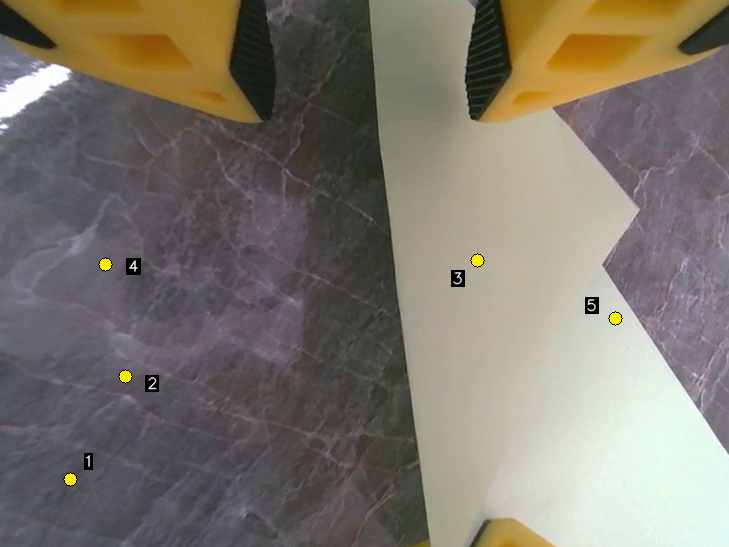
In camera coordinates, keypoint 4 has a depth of 98 millimeters.
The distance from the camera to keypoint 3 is 123 millimeters.
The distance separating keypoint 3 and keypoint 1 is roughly 103 millimeters.
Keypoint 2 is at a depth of 100 millimeters.
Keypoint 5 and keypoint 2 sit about 131 millimeters from each other.
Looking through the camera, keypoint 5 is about 139 millimeters away.
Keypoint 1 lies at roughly 97 millimeters from the camera.
